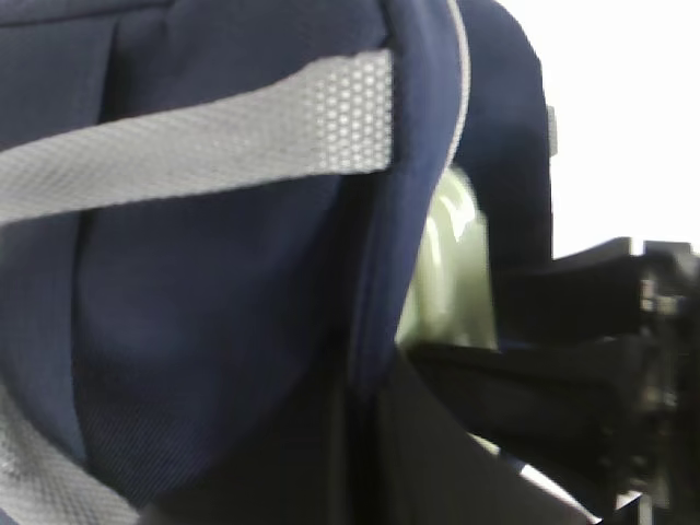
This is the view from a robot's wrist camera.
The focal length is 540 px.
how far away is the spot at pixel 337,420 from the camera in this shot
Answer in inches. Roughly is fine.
around 3 inches
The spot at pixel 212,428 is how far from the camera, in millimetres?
around 116 millimetres
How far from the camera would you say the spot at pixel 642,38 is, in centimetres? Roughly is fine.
around 47 centimetres
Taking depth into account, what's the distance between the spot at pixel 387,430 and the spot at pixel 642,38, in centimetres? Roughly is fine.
around 50 centimetres
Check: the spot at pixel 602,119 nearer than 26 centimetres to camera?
no
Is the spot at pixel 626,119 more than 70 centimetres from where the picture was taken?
no
